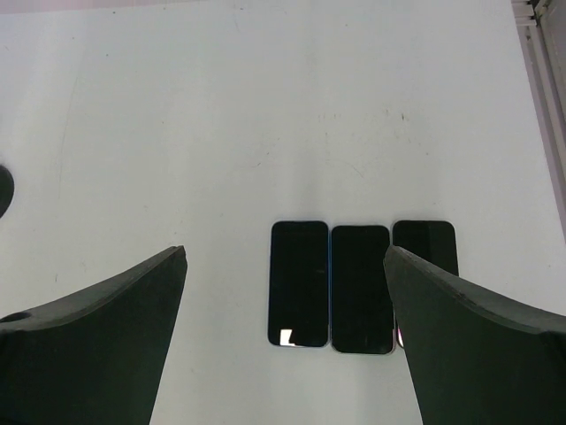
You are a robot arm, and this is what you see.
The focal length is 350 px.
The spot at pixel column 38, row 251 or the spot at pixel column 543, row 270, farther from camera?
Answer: The spot at pixel column 38, row 251, by depth.
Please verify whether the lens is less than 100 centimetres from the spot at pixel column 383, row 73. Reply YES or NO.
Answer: YES.
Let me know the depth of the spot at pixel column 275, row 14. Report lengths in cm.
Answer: Around 52.6 centimetres.
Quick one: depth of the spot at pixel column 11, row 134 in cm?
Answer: Somewhere near 51.8 centimetres.
